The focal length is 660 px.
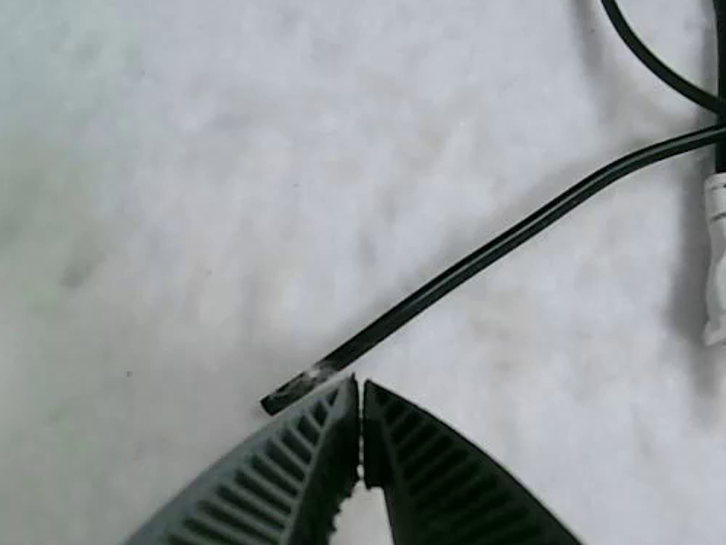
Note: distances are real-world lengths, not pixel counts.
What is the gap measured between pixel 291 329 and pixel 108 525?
0.050 m

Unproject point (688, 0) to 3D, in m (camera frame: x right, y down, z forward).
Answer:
(0.071, -0.059, 0.144)

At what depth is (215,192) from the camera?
0.462 feet

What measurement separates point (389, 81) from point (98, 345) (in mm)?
82

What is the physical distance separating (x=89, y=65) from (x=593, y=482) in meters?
0.136

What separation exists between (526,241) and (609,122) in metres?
0.032

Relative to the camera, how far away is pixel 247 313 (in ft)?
0.442

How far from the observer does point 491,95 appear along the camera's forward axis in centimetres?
14.2

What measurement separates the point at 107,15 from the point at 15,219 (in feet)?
0.165

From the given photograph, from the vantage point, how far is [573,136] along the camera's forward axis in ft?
0.456

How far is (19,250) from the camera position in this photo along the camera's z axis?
0.140m

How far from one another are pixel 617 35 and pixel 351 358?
9.0cm

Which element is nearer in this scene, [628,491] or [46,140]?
[628,491]

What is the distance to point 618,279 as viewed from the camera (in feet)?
0.432

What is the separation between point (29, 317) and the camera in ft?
0.450

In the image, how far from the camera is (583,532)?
122 millimetres

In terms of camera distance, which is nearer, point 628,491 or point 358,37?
point 628,491

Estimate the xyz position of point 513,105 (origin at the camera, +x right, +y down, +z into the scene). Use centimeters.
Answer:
(3.2, -3.6, 14.1)

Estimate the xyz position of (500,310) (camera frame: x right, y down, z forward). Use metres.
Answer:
(0.027, 0.008, 0.132)

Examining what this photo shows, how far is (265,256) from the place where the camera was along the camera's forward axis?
0.137 meters
